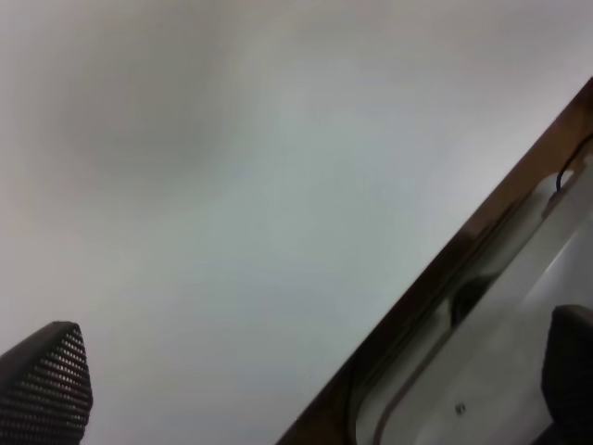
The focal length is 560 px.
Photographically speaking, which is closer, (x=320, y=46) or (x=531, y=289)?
(x=320, y=46)

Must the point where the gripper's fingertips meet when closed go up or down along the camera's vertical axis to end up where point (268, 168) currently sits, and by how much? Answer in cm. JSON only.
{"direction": "up", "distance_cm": 6.6}

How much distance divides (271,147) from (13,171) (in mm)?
171

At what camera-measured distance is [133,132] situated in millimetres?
387

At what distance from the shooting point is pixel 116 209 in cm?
37.5

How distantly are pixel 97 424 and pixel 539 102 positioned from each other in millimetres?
367

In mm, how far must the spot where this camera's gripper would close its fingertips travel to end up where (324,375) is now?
250

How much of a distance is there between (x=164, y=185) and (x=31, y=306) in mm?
112

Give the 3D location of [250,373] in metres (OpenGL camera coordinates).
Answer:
(-0.031, -0.094, -0.358)

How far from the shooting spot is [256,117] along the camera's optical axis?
394mm

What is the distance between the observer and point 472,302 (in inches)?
22.99

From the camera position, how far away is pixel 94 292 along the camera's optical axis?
363 millimetres

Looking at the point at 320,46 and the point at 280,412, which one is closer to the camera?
the point at 280,412

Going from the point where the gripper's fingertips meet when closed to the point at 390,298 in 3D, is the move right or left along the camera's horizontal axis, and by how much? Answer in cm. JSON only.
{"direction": "right", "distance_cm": 5.6}

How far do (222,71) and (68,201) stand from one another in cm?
13.7

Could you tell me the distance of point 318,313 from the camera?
0.368 meters

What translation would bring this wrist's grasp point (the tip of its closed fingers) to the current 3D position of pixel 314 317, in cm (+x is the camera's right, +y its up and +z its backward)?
(0.6, -3.3, -24.7)

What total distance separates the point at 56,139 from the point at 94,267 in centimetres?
9.2

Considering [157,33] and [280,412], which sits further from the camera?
[157,33]

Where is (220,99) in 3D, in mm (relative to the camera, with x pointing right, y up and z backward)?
(-55, 87, -396)

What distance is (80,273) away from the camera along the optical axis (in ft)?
1.197

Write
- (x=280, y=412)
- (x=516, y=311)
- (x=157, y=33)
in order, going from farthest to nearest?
1. (x=516, y=311)
2. (x=157, y=33)
3. (x=280, y=412)

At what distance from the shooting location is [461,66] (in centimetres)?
41.2

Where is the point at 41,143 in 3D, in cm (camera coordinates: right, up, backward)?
(-17.3, 5.4, -38.2)

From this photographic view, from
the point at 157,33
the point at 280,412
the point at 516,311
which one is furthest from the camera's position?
the point at 516,311

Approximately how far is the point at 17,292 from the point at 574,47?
423mm

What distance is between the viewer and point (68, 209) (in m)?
0.373
